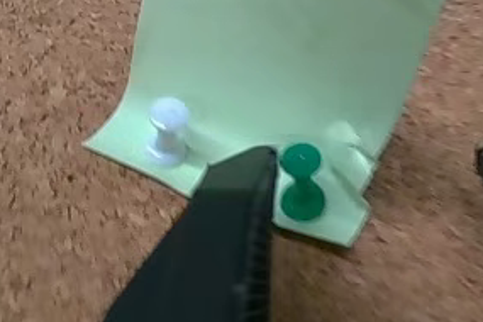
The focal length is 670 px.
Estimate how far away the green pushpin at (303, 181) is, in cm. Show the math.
Actual span: about 1.4 cm
Edges: (303, 143), (303, 221)
Span in pixels = 221 - 143 = 78 px
Distance = focal length * actual span / span in pixels = 670 * 1.4 / 78 = 12.0 cm
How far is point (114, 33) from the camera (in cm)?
13.9
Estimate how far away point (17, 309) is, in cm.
9.9
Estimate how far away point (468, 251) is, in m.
0.11
